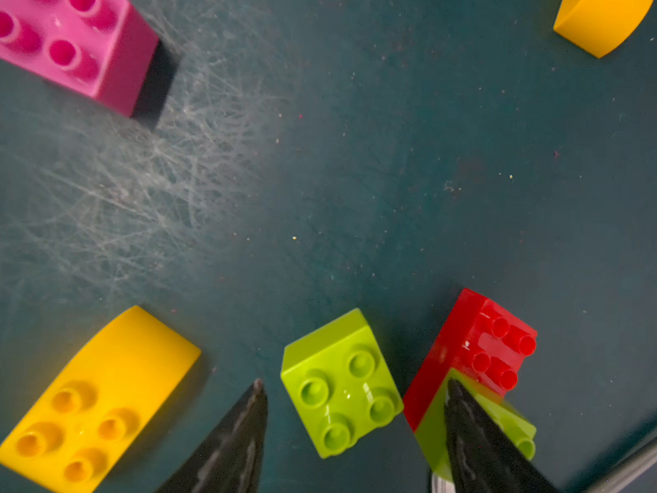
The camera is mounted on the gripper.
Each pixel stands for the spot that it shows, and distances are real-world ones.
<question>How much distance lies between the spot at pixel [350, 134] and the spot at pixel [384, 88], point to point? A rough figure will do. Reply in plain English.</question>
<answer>roughly 1 inch</answer>
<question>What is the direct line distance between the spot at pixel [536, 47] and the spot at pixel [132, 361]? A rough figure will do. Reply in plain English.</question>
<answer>~9 inches</answer>
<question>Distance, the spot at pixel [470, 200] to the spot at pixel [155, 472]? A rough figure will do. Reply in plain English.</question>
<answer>Just about 7 inches.</answer>
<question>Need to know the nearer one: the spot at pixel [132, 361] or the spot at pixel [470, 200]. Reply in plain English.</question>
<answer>The spot at pixel [132, 361] is nearer the lens.</answer>
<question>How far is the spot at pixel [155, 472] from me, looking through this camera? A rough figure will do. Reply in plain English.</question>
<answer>5 inches.</answer>
